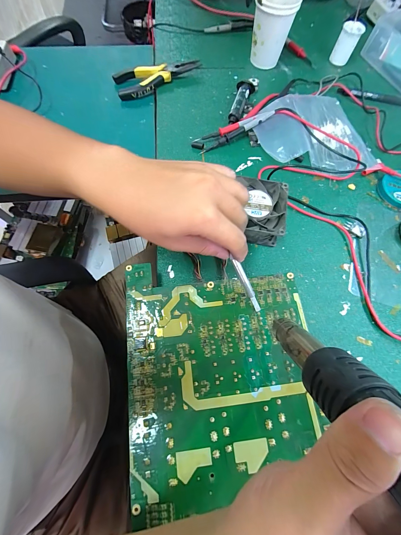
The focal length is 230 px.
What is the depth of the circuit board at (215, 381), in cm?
22.3
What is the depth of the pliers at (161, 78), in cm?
42.3
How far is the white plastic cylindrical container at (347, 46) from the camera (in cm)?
43.8
